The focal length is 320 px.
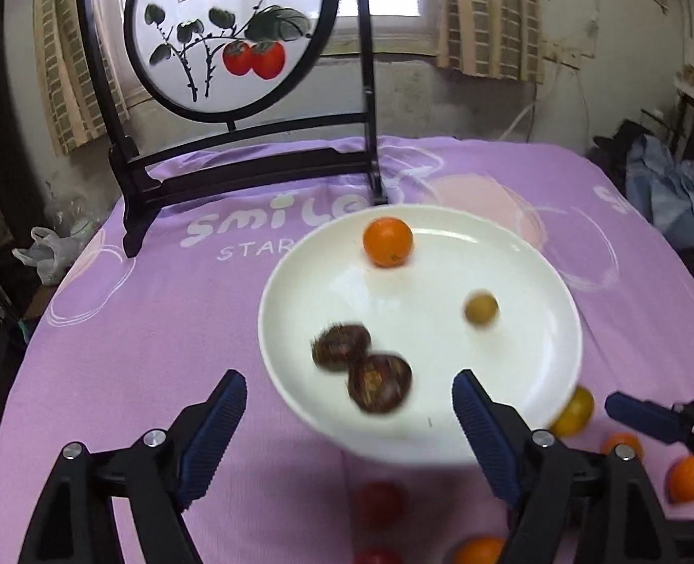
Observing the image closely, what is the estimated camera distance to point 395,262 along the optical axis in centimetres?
28.6

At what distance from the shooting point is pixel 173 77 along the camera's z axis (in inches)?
11.69

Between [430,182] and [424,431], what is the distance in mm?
316

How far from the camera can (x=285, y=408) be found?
21.0 centimetres

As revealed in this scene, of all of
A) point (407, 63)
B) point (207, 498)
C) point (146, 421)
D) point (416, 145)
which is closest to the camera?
point (207, 498)

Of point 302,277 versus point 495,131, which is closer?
point 302,277

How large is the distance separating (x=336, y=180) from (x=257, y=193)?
0.112m

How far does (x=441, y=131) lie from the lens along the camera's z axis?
957 mm

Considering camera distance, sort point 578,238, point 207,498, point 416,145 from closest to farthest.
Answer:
point 207,498
point 578,238
point 416,145

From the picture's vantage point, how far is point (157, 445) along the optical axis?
0.065 meters

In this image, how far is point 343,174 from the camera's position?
39.7 centimetres

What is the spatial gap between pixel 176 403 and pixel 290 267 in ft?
0.495

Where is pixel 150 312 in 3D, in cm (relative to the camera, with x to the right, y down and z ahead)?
(-20.3, 3.0, 28.0)

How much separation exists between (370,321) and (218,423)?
18.0cm

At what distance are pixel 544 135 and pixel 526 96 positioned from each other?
0.180 m

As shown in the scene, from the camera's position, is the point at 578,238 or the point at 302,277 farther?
the point at 578,238

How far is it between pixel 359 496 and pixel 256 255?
9.73 inches

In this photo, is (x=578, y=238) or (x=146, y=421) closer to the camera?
(x=146, y=421)

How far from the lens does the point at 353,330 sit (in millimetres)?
212

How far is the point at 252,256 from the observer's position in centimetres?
32.0

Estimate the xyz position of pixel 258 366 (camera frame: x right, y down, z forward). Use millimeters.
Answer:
(-69, 66, 235)

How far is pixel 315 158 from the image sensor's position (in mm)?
381

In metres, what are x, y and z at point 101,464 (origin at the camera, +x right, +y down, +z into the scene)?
(-0.071, 0.051, 0.058)
